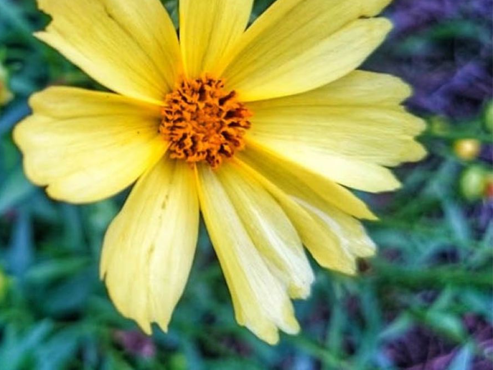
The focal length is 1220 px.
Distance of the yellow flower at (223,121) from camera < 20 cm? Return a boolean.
True
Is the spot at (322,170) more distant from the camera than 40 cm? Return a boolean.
False
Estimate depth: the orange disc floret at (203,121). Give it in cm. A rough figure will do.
16
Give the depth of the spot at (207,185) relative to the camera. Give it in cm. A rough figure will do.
16
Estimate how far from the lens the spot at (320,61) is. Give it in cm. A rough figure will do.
16
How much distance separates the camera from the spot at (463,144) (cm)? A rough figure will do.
21
